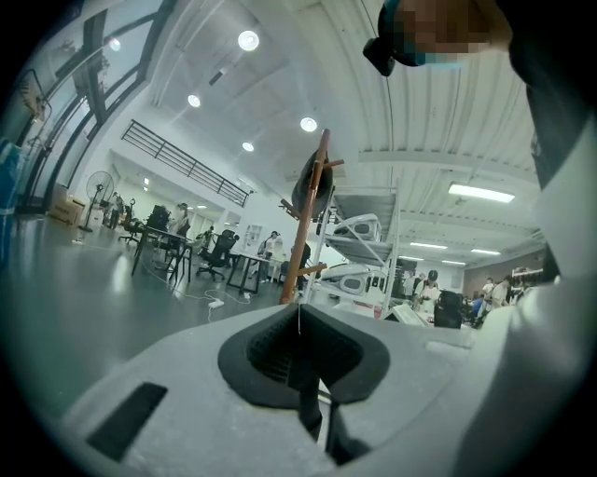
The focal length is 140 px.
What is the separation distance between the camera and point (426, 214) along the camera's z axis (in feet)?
8.979

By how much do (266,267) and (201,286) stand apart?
2227mm

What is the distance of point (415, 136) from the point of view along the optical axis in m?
1.240

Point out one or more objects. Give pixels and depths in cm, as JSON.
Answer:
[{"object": "rack", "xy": [303, 233], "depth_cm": 43.5}]

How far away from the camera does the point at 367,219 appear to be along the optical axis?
1049mm

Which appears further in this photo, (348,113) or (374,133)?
(374,133)

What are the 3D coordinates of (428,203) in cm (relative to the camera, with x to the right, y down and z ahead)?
(280.9, -69.3, 235.9)

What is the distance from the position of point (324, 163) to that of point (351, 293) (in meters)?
0.909

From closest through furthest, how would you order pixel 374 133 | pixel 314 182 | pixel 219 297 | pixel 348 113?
pixel 314 182
pixel 348 113
pixel 374 133
pixel 219 297

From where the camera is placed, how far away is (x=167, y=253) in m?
2.503

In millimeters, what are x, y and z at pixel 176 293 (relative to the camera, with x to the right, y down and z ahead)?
(-1688, 801, 1522)

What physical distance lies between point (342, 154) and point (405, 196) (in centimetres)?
175.8

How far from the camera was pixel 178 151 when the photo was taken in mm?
3754

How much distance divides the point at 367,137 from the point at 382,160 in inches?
15.46

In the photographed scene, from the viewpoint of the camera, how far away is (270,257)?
430.1cm

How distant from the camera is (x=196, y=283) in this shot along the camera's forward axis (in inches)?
83.51

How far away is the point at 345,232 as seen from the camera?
116.4 centimetres
